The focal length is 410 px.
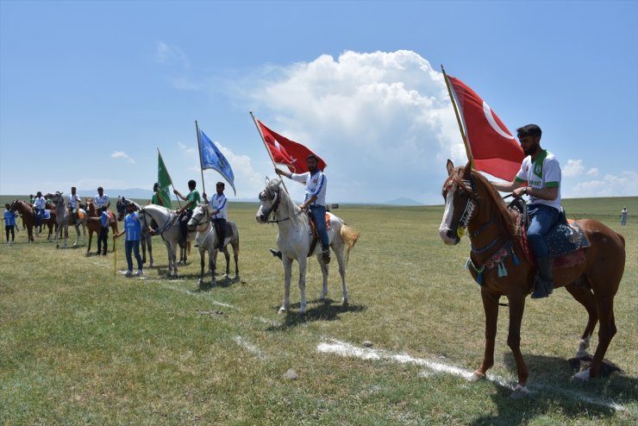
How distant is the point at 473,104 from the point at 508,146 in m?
0.90

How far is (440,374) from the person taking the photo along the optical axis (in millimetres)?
6055

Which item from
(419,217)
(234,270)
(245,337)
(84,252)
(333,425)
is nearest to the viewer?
(333,425)

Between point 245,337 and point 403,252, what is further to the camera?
point 403,252

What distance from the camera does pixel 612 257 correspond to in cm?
614

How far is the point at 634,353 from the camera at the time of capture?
695 centimetres

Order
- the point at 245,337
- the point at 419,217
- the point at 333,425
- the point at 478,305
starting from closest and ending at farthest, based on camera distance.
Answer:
the point at 333,425 → the point at 245,337 → the point at 478,305 → the point at 419,217

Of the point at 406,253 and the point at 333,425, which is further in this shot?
the point at 406,253

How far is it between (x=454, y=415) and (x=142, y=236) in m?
14.5

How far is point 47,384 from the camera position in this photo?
566 cm

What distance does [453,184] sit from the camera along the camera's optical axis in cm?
499

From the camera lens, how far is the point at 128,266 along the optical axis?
1424cm

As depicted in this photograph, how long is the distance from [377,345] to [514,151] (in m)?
4.07

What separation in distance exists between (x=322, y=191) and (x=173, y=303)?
4699mm

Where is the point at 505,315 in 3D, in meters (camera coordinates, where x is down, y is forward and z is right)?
(2.34, 9.44, 4.28)

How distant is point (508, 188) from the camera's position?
6.20 m

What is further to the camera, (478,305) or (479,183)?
(478,305)

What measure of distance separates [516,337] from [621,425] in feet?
4.46

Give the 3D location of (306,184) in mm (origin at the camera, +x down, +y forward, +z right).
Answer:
(-669, 9828, -299)

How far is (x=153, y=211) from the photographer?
14.6 metres

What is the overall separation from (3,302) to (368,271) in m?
11.0

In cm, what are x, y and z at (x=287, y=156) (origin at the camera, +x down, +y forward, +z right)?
(-151, 1098, -84)

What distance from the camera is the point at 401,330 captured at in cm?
826
